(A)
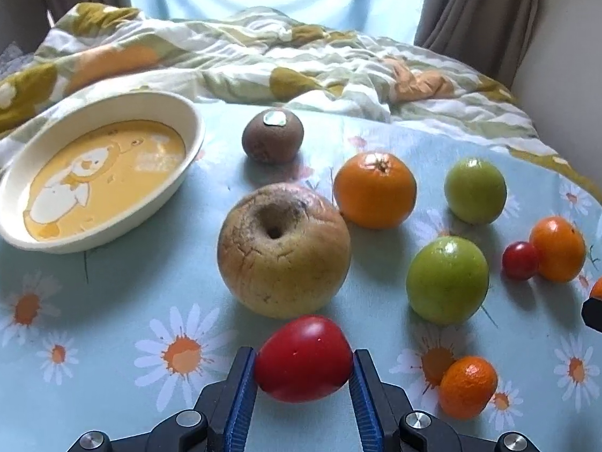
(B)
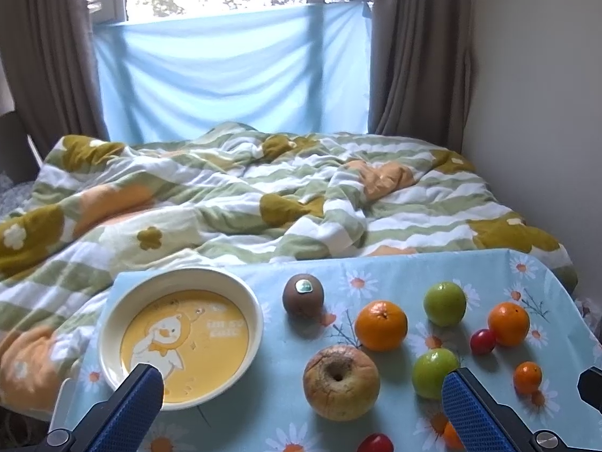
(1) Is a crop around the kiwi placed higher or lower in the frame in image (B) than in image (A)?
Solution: lower
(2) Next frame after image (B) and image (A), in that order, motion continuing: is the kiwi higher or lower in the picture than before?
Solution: higher
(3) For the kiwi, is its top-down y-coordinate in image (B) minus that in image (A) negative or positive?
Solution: positive
